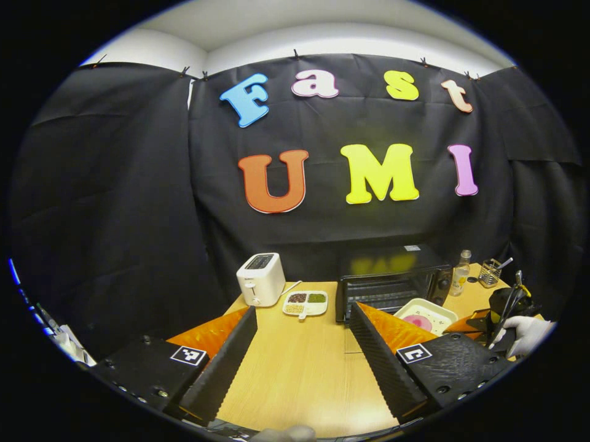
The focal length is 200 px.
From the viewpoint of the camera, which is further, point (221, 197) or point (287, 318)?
point (221, 197)

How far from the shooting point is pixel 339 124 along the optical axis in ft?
2.414

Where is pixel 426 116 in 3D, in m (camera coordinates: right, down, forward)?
(0.623, -0.584, 0.659)

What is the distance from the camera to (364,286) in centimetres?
59.2

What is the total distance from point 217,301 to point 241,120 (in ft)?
3.248

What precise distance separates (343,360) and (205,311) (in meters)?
0.710

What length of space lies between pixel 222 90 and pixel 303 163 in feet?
2.094

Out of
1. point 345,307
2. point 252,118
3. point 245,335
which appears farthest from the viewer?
point 252,118

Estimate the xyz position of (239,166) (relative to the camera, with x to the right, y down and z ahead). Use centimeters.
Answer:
(-24.3, -27.3, 80.7)

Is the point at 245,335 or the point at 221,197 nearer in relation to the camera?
the point at 245,335

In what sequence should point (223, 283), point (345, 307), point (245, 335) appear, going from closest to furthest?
point (245, 335), point (345, 307), point (223, 283)

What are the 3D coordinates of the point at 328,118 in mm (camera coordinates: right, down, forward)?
(139, -505, 737)

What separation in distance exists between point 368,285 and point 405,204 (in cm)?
42.7

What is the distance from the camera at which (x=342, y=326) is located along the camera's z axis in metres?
0.475

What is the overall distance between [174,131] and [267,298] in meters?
0.873

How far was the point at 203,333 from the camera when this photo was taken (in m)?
0.093

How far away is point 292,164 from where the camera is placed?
0.790 meters

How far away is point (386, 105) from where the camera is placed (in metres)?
0.683

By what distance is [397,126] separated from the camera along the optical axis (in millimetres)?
700

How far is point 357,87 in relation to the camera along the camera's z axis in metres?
0.680

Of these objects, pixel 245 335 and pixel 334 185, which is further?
pixel 334 185

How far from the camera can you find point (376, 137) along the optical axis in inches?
28.68

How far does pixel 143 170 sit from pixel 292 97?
723mm
